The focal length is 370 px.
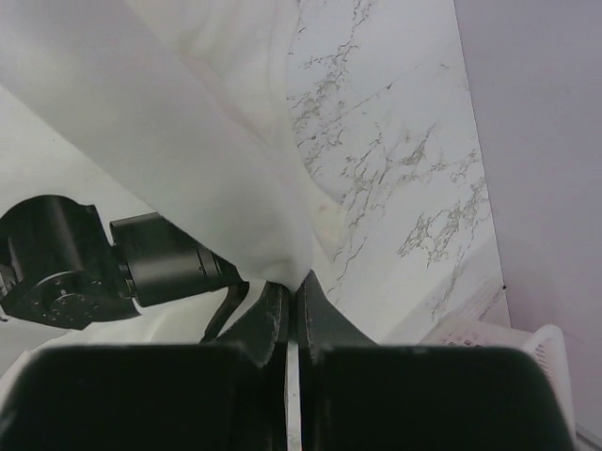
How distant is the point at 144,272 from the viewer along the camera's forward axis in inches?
6.26

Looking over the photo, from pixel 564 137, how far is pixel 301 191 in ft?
0.744

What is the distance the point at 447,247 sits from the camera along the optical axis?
400mm

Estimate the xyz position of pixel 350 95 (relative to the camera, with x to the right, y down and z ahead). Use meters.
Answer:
(0.040, -0.103, 0.287)

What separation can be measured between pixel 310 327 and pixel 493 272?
445mm

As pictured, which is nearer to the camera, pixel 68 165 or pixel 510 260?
pixel 68 165

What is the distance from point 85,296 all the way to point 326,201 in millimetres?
193

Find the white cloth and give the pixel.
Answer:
[189,123]

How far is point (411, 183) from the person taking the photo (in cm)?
34.6

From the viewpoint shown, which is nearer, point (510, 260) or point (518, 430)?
point (518, 430)

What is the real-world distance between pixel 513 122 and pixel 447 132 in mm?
57

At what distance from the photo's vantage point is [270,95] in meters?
0.247

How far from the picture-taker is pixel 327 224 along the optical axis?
310 millimetres

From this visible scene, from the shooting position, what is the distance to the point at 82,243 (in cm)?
15.9

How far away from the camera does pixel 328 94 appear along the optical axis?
0.910ft

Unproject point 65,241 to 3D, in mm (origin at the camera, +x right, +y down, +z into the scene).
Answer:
(-101, 7, 158)

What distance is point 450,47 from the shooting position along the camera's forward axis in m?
0.323
